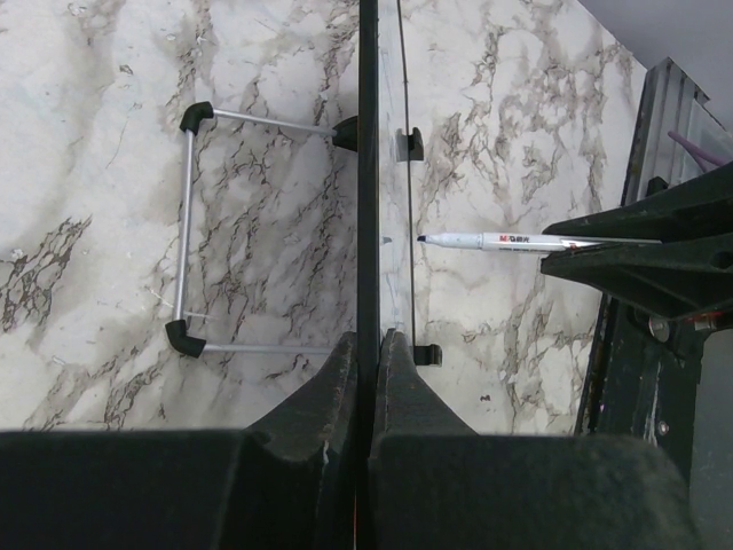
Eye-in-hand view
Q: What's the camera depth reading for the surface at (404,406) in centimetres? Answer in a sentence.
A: The estimated depth of the surface at (404,406) from the camera is 8.8cm.
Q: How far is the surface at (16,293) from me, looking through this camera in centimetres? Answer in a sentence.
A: The surface at (16,293) lies at roughly 25.8cm from the camera.
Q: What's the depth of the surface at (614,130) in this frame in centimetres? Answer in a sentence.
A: From the viewpoint of this photo, the surface at (614,130) is 54.8cm away.
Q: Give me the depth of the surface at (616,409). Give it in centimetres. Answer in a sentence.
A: From the lens, the surface at (616,409) is about 42.2cm away.
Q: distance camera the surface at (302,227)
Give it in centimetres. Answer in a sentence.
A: The camera's distance to the surface at (302,227) comes out to 33.8cm.
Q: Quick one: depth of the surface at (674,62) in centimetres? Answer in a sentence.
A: From the viewpoint of this photo, the surface at (674,62) is 63.6cm away.
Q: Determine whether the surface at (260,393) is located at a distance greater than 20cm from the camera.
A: Yep
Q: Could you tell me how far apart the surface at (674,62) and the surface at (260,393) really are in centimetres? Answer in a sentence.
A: The surface at (674,62) and the surface at (260,393) sit about 68.1cm from each other.
